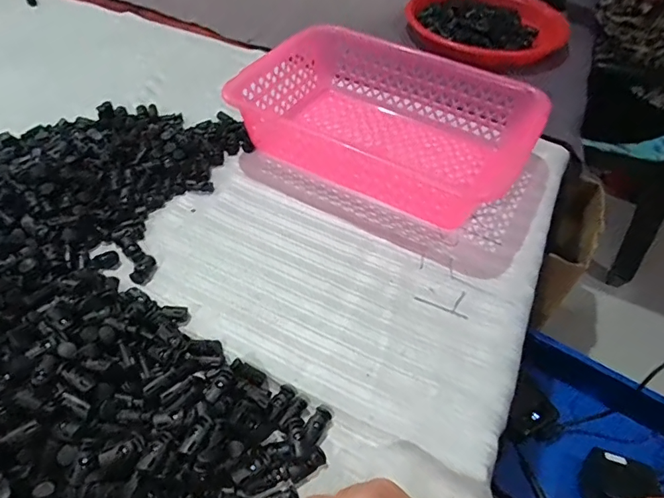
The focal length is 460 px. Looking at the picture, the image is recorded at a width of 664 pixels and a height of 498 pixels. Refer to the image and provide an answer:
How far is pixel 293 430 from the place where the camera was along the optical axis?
0.32 metres

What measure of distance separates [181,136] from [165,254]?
0.14 metres

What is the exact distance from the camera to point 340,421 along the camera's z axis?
1.107ft

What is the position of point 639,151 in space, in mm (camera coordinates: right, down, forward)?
(421, -133, 636)

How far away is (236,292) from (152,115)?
27.4cm

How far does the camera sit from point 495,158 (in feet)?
1.65

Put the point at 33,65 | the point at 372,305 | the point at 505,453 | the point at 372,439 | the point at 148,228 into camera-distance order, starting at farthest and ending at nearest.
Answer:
1. the point at 33,65
2. the point at 505,453
3. the point at 148,228
4. the point at 372,305
5. the point at 372,439

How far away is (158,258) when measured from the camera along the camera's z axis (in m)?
0.42

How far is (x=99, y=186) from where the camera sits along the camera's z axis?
438 mm

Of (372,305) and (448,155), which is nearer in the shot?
(372,305)

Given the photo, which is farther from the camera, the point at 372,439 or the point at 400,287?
the point at 400,287

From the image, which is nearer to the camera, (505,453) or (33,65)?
(505,453)

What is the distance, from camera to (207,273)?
411mm

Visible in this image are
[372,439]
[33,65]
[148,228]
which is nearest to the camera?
[372,439]

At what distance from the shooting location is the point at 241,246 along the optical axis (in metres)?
0.43

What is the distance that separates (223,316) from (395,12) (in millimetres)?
620

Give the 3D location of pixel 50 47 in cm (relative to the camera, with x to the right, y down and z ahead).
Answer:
(-39.1, -28.0, 64.5)

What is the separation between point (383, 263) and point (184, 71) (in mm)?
388

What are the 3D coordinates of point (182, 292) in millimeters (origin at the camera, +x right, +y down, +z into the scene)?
(-128, 37, 397)

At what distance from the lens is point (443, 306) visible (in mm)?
399

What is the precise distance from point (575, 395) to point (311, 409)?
0.45m

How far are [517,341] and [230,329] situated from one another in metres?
0.23

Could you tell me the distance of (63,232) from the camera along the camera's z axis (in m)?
0.40
